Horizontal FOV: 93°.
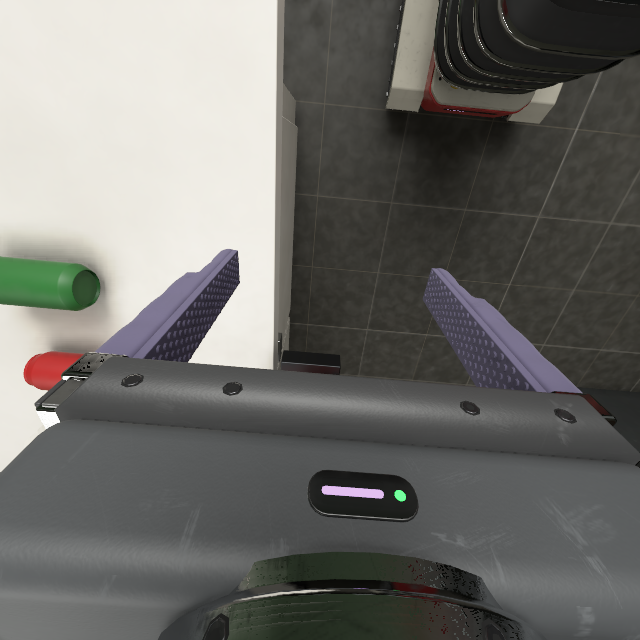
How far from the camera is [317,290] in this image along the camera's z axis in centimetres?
140.1

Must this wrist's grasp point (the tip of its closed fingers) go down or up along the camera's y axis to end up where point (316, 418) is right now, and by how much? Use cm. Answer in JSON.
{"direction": "down", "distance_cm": 5.3}

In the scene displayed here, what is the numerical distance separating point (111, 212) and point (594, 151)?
1.54 meters

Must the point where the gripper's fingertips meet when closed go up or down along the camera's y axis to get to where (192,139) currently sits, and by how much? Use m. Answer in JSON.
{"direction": "up", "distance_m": 0.170}

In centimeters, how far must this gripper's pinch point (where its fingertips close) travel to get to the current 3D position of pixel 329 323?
128.3

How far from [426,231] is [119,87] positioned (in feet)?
3.79

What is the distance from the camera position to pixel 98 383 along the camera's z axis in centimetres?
7.0

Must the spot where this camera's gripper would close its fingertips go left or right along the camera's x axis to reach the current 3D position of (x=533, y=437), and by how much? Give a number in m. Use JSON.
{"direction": "right", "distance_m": 0.039}

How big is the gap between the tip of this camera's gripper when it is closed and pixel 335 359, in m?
0.27

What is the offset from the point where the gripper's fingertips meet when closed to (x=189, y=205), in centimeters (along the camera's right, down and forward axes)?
(-16.9, -11.0, 16.2)

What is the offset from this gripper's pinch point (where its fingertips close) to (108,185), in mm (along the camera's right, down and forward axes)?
(-262, -130, 153)

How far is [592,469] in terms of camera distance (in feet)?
0.20

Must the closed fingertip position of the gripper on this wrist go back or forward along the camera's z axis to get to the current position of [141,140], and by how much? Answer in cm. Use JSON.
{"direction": "forward", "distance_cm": 12.9}

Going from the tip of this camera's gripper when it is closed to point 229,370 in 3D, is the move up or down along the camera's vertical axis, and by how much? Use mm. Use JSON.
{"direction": "down", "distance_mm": 44}

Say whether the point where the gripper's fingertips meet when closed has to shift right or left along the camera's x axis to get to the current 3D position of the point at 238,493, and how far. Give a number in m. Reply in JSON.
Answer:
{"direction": "left", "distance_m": 0.023}

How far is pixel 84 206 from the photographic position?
14.62 inches

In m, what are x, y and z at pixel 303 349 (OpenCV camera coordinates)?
(-0.086, 0.154, 1.569)

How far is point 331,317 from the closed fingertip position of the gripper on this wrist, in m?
1.26

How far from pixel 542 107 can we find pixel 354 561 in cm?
130.6

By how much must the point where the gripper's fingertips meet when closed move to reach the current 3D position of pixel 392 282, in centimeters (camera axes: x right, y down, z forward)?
(32.2, -14.1, 116.6)
